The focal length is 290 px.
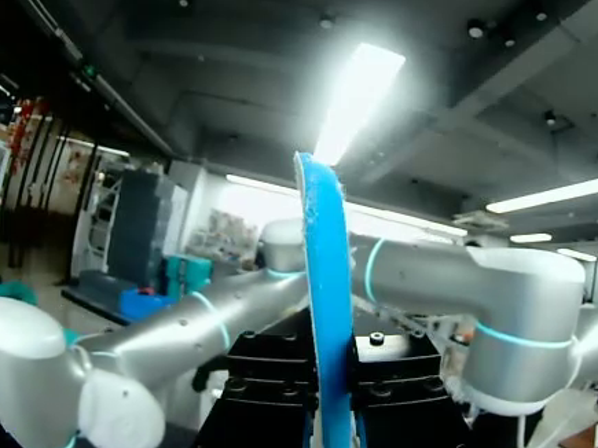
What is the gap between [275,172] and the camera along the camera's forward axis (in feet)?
15.328

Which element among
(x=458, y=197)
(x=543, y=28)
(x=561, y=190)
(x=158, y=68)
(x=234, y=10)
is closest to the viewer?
(x=543, y=28)

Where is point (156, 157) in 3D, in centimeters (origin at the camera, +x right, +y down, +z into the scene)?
(-255.0, -111.8, 459.8)

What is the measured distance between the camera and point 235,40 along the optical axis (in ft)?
7.796

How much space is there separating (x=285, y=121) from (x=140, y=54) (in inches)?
85.54

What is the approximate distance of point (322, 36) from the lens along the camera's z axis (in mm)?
2177

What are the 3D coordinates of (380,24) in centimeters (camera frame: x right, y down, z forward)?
(61.1, -159.8, 185.8)

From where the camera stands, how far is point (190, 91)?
357.3 centimetres

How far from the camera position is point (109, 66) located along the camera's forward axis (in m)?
2.527

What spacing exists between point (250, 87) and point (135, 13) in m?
1.719

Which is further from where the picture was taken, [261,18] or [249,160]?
[249,160]

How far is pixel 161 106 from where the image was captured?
354.8 cm

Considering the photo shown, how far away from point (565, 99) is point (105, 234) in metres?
5.872

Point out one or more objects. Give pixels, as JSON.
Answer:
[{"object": "insole", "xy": [327, 336]}]

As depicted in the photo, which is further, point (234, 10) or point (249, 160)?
point (249, 160)

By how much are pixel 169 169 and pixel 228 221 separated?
147.0 cm

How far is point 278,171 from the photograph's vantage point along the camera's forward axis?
4.680 m

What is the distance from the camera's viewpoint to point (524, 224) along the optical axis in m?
4.183
